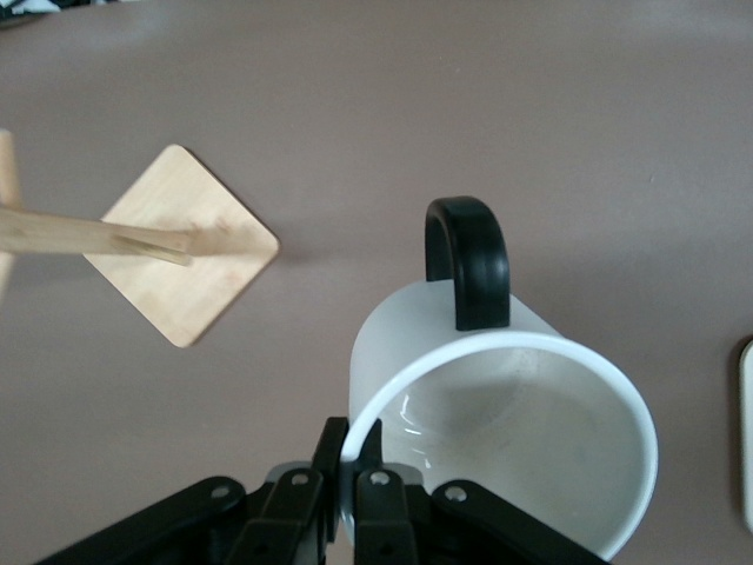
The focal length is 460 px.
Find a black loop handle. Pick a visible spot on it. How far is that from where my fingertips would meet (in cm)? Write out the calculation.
Where the fingertips would meet: pixel (351, 459), depth ≈ 16.4 cm
Black loop handle: pixel (467, 261), depth ≈ 12.5 cm
Forward = object depth − fingertip depth = 12.5 − 16.4 = -3.9 cm
Right of the fingertips ≈ 3.4 cm
Down from the fingertips ≈ -6.9 cm
Distance = √(forward² + right² + down²) = √((-3.9)² + 3.4² + (-6.9)²) = 8.6 cm
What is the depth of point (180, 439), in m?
0.506
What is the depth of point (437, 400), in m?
0.214
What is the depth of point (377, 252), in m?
0.487
